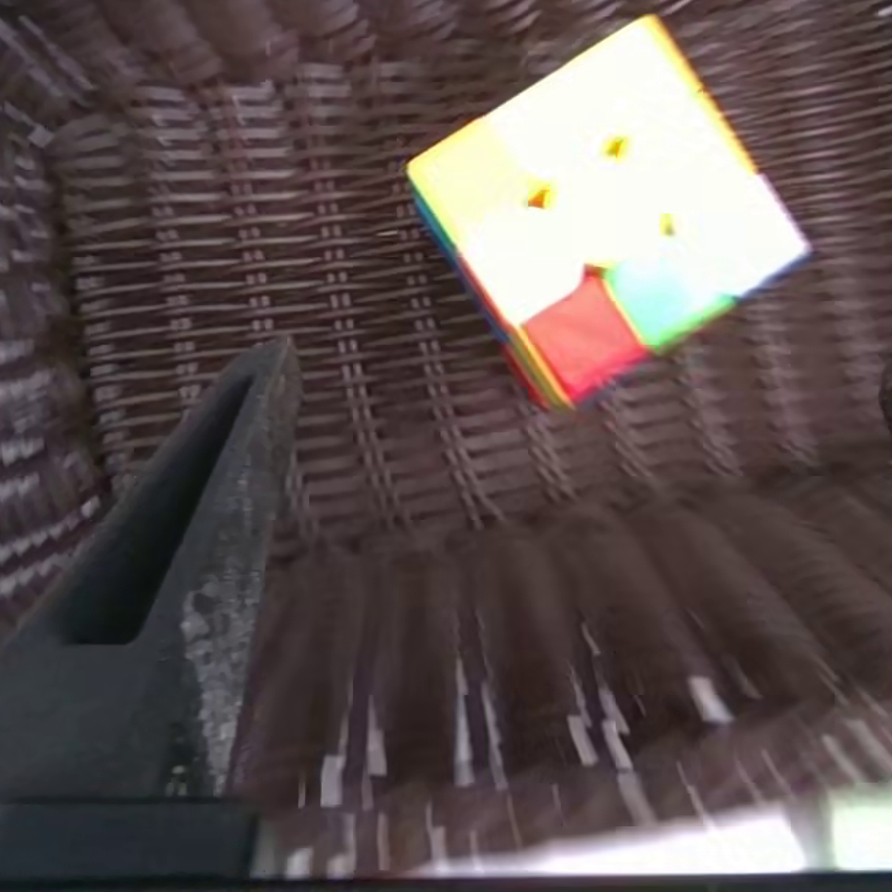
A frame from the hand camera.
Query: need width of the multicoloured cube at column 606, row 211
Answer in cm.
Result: About 6.3 cm, judging by the image.
